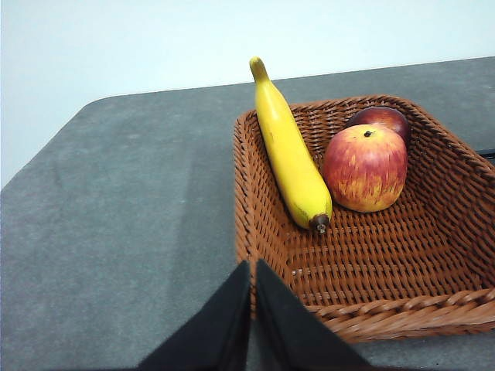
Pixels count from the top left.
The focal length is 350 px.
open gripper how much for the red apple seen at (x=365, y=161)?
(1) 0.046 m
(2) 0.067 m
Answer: (2) 0.067 m
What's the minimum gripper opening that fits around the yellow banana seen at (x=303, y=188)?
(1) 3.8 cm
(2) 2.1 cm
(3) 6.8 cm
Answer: (1) 3.8 cm
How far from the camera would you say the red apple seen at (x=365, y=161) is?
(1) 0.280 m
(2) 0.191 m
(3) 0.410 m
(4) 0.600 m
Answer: (1) 0.280 m
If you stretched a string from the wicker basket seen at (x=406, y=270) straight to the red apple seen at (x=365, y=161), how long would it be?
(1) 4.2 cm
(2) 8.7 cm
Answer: (2) 8.7 cm
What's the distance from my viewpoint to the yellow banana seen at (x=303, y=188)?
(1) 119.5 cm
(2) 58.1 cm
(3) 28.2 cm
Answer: (3) 28.2 cm
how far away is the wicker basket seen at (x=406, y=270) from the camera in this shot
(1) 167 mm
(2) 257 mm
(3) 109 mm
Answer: (2) 257 mm
